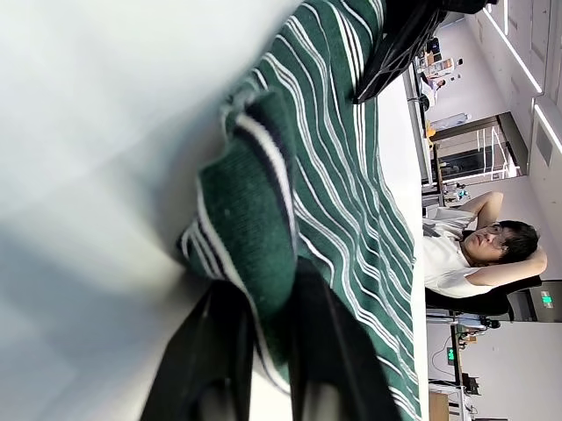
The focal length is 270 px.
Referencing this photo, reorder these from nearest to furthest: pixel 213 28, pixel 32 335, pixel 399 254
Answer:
pixel 32 335
pixel 213 28
pixel 399 254

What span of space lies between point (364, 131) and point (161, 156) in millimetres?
181

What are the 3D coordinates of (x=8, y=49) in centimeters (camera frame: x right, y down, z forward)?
(-6.6, -4.4, 6.2)

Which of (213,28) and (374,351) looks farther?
(213,28)

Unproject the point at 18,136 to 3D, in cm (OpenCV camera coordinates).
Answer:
(-6.2, -2.2, 6.3)

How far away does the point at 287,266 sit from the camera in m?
0.068

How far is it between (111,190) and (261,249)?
4.8 cm

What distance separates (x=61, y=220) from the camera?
0.068 m

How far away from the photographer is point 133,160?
3.21 inches

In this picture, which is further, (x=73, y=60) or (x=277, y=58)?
(x=277, y=58)

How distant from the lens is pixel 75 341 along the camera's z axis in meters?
0.068

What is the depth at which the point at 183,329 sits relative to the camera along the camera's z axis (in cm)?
6.4

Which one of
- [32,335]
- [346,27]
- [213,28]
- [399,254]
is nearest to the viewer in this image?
[32,335]

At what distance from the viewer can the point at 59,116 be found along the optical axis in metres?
0.070

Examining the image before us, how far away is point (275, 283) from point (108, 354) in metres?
0.050

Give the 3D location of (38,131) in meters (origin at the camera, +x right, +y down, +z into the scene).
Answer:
(-0.060, -0.025, 0.066)

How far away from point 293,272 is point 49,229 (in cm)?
6.2

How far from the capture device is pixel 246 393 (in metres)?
0.066

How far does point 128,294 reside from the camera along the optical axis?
7.7 centimetres

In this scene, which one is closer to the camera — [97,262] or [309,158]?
[97,262]

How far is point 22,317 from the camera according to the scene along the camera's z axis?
0.061m

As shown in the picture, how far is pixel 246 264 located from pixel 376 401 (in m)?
0.040

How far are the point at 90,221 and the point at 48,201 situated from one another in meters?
0.010
